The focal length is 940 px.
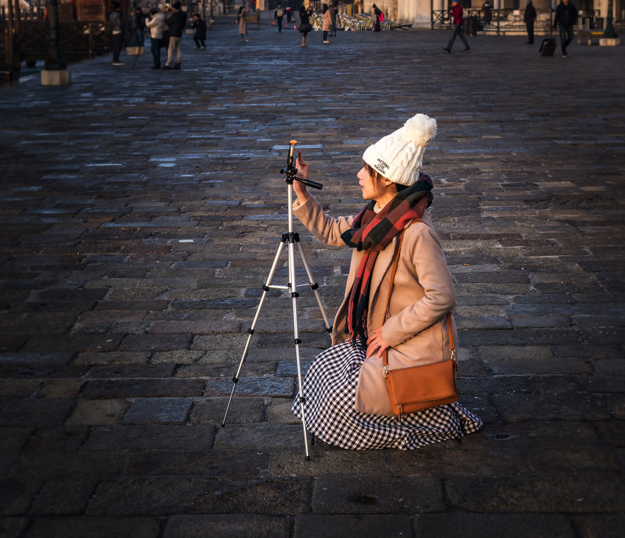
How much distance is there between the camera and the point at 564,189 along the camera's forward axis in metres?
9.83

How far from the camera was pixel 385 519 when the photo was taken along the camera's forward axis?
11.6ft

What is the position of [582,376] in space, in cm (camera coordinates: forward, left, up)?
(494, -141, -57)

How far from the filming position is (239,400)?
4.70m

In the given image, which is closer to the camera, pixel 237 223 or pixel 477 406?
pixel 477 406

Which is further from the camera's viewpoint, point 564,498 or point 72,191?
point 72,191

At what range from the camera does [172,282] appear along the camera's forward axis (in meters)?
6.88

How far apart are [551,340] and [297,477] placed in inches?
88.2

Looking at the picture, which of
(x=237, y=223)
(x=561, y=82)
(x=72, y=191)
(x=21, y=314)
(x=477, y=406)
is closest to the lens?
(x=477, y=406)

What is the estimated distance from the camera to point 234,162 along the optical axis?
11739 mm

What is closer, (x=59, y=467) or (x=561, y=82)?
(x=59, y=467)

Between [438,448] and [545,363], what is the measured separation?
4.04 feet

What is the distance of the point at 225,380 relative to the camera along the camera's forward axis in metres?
4.99

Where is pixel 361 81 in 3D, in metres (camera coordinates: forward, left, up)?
(20.47, -1.06, 4.07)

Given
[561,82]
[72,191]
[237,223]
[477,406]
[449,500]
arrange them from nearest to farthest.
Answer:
[449,500] < [477,406] < [237,223] < [72,191] < [561,82]

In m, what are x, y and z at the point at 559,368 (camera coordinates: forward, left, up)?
(5.06, -1.32, -0.53)

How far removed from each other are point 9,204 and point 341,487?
22.3ft

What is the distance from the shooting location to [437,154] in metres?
12.0

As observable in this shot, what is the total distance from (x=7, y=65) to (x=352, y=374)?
872 inches

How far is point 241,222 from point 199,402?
4.17m

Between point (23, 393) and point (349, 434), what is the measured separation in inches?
70.1

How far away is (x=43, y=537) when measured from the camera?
11.3ft

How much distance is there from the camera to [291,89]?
1902 cm
